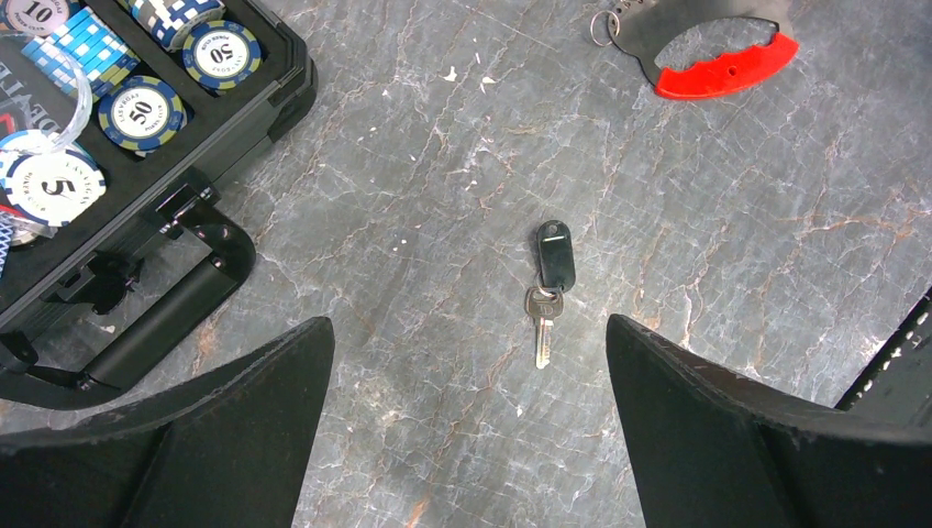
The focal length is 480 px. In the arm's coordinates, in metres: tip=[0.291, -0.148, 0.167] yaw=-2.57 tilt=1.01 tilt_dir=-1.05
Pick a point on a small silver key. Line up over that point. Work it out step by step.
Small silver key: at (545, 299)
Going straight down, the gripper lands at: (451, 325)
Offset right in the picture ≈ 0.060 m
Offset up in the picture ≈ 0.016 m
Picture right, in the arm's axes = (cos(yaw), sin(yaw)) = (cos(-2.57), sin(-2.57)) = (-0.841, -0.541)
Picture up, in the arm's axes = (-sin(yaw), cos(yaw)) = (0.541, -0.841)
Move = offset right × picture right + offset up × picture up = 0.060 × (-0.841, -0.541) + 0.016 × (0.541, -0.841) = (-0.042, -0.046) m
Target = tip + move = (0.291, -0.148) + (-0.042, -0.046) = (0.249, -0.194) m
Length of the move = √((-0.042)² + (-0.046)²) = 0.062 m
Lined up before the move (within 0.02 m)? 0.062 ≥ 0.02, so no
